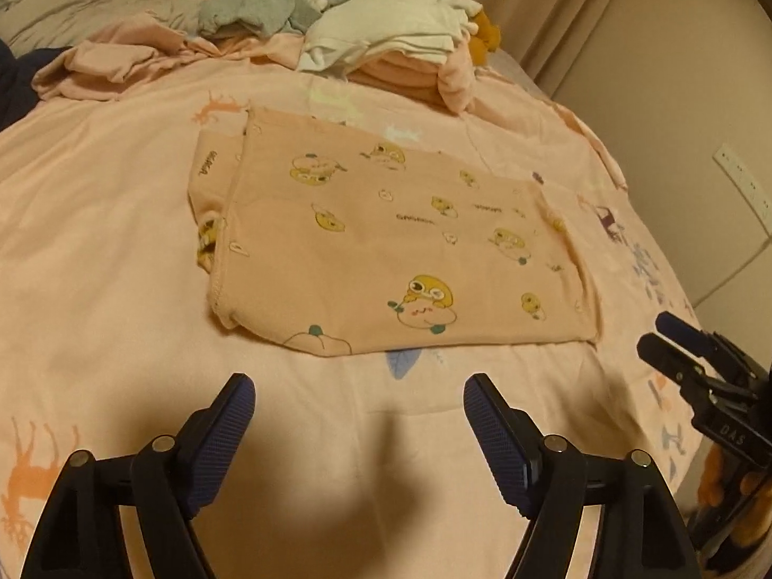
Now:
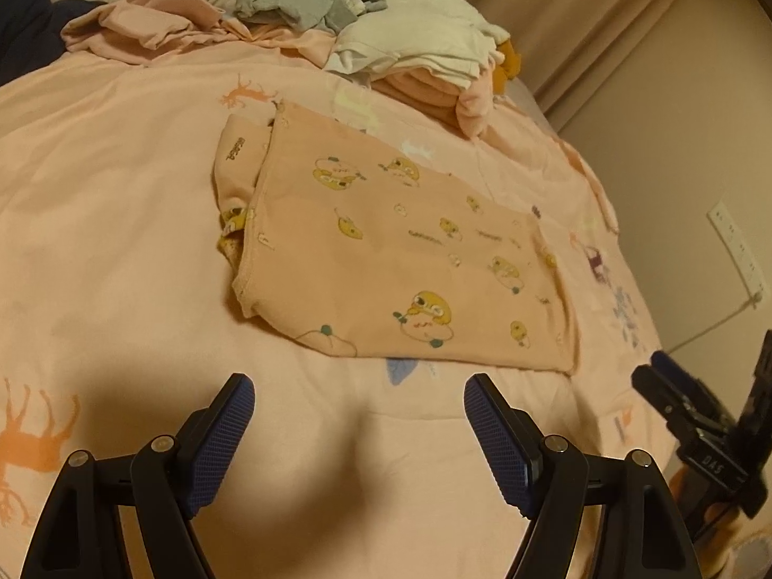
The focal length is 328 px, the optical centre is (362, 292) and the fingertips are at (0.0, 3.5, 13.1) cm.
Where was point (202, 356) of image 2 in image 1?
[189, 373]
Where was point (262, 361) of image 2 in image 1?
[250, 370]
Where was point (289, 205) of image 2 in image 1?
[261, 209]
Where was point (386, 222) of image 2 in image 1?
[370, 210]
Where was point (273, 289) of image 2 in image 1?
[251, 296]
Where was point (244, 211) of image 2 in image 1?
[216, 223]
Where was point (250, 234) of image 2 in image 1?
[221, 245]
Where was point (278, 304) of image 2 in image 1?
[258, 311]
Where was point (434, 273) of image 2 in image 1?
[429, 255]
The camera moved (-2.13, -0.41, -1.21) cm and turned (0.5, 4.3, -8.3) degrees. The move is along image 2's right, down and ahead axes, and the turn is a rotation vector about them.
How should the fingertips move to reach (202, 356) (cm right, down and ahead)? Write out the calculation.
Match in image 1: (189, 373)
Lens distortion: too large to triangulate
Depth ≈ 14.9 cm
Right of the camera ≈ -8.1 cm
Down from the camera ≈ 3.2 cm
From the fingertips = (right, down, depth) − fingertips = (-8.1, 3.2, 14.9) − (0.0, 3.5, 13.1) = (-8.1, -0.3, 1.8) cm
Is that point where the fingertips would close? no
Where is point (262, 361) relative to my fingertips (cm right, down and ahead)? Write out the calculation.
Match in image 1: (250, 370)
Lens distortion: small
Corrected for the turn = (250, 370) rotated by (-0.5, -4.3, 8.3) degrees = (211, 356)
Parallax in x = 211 − 262 = -51 px
Pixels from centre = 211 − 362 = -151 px
Depth = (focal length × move right − pixels from centre × move ahead) ÷ parallax = (328 × (-2.13) − (-151) × (-1.21)) ÷ (-51) = (-698.64 − 182.71) ÷ (-51) = -881.35 ÷ (-51) = 17.3 cm
Right of the camera ≈ -5.6 cm
Down from the camera ≈ 3.8 cm
From the fingertips = (right, down, depth) − fingertips = (-5.6, 3.8, 17.3) − (0.0, 3.5, 13.1) = (-5.6, 0.3, 4.2) cm
Is that point where the fingertips would close? no
